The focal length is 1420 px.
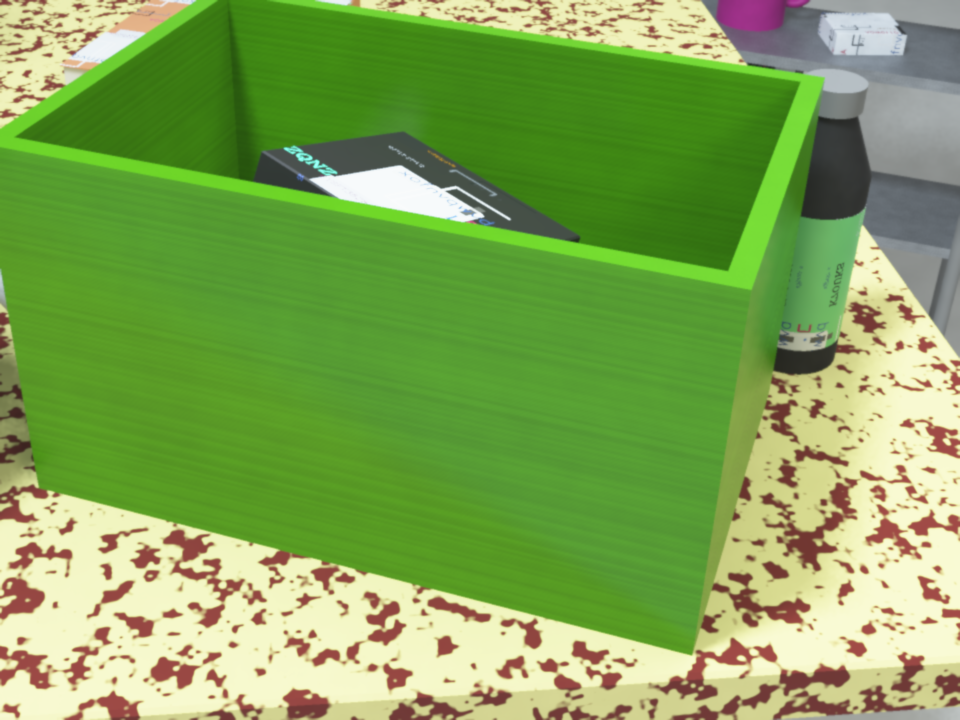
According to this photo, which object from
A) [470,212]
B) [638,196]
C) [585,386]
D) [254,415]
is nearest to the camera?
[585,386]

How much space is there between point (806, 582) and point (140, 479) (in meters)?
0.290

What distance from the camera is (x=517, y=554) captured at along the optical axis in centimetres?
56.9

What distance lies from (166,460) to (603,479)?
7.62 inches

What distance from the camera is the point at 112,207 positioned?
54.3cm

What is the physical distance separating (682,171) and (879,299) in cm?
19.9

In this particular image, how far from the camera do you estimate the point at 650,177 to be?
0.676 meters

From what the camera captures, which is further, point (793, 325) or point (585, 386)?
point (793, 325)

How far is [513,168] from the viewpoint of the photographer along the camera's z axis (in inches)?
27.43

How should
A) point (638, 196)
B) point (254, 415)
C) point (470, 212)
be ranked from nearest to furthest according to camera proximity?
point (254, 415)
point (470, 212)
point (638, 196)

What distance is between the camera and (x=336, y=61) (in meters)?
0.697

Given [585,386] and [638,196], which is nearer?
[585,386]

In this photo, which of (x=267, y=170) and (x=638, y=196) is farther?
(x=638, y=196)

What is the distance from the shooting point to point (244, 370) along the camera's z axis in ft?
1.853

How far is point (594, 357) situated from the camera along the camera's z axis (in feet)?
1.667

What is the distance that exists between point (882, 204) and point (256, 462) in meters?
1.394

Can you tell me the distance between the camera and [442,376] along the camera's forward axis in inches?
21.04

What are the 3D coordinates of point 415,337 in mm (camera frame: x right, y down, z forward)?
(-24, -8, 529)

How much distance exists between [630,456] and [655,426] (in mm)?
18

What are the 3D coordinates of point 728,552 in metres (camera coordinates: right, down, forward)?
(0.109, 0.084, 0.621)

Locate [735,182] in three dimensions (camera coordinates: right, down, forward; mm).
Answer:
(119, -83, 663)

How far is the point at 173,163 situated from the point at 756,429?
30.8 centimetres

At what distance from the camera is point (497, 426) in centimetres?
53.8
